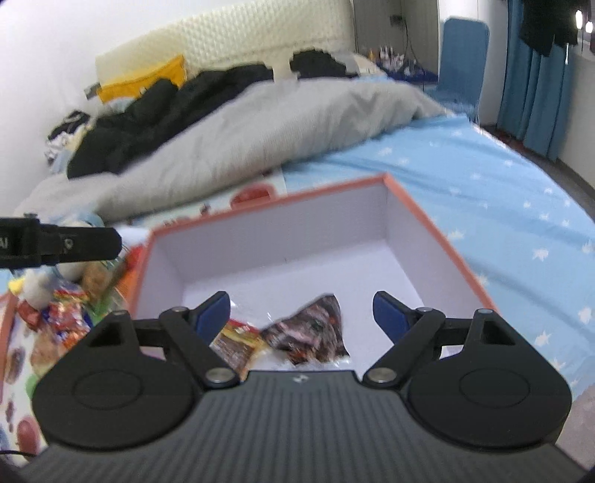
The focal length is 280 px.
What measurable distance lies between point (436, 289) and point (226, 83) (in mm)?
808

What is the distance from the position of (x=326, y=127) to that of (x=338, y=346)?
47.0cm

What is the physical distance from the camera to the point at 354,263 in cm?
39.6

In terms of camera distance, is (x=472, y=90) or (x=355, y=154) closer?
(x=355, y=154)

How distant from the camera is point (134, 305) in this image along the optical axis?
0.25 m

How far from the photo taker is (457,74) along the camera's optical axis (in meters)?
1.27

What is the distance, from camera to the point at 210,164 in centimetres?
55.0

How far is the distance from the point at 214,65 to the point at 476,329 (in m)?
1.92

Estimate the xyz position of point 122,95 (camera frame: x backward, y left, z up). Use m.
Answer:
(-1.339, 1.168, 0.874)

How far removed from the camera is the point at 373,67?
1.29m

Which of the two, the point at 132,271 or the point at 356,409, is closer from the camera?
the point at 356,409

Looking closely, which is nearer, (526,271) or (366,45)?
(526,271)

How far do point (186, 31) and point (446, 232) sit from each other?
1.87m

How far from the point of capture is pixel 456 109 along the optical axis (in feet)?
4.05

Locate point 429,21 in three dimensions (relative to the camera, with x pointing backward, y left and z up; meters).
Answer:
(-1.241, -0.809, 1.339)

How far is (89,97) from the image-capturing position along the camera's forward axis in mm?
1445

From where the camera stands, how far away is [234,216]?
348 mm

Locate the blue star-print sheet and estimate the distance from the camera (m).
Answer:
(501, 193), 0.456 m
